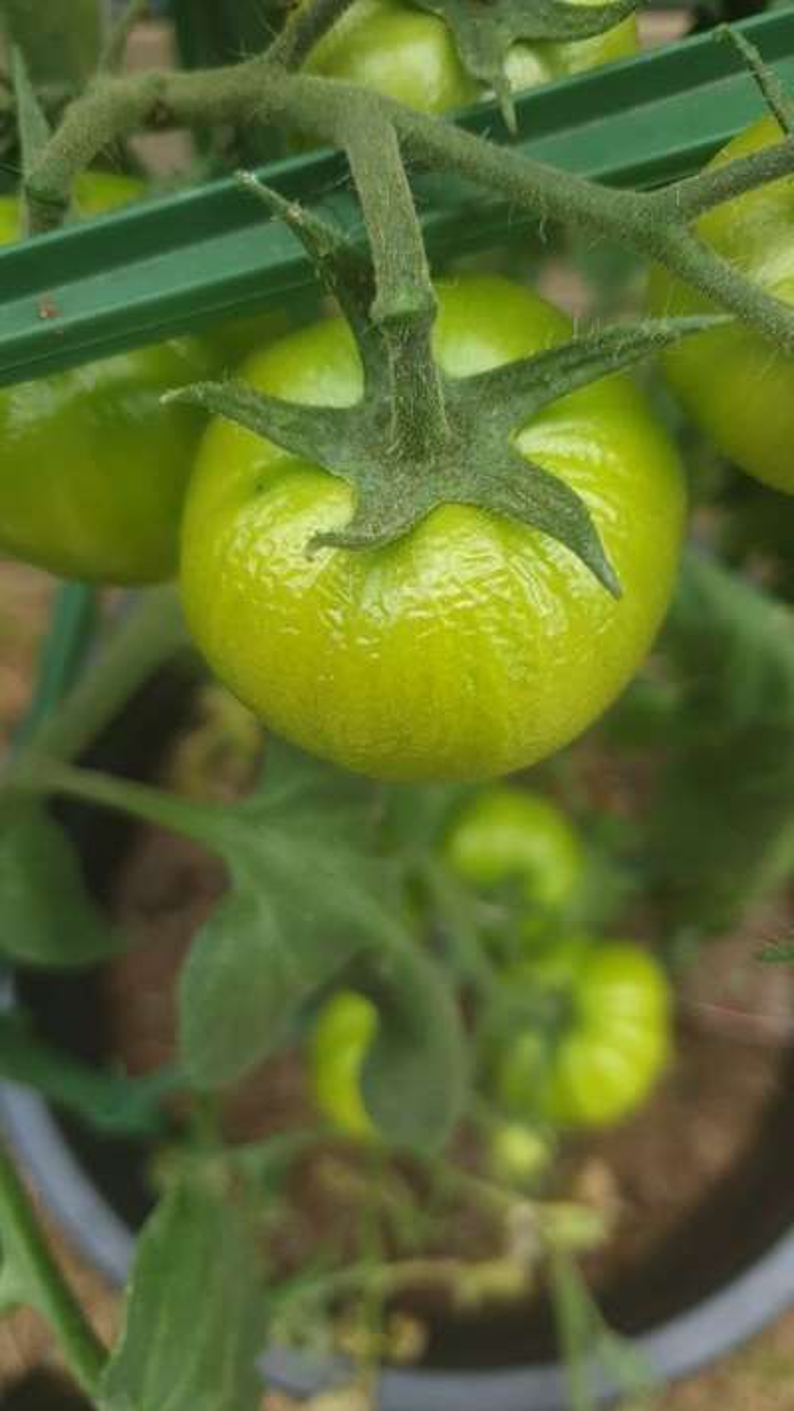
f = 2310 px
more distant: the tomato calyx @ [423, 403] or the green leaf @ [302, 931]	the green leaf
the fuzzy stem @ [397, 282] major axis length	1.7 inches
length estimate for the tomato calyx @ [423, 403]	2.6 inches
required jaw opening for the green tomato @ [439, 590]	2.5 inches
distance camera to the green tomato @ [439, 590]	11.1 inches
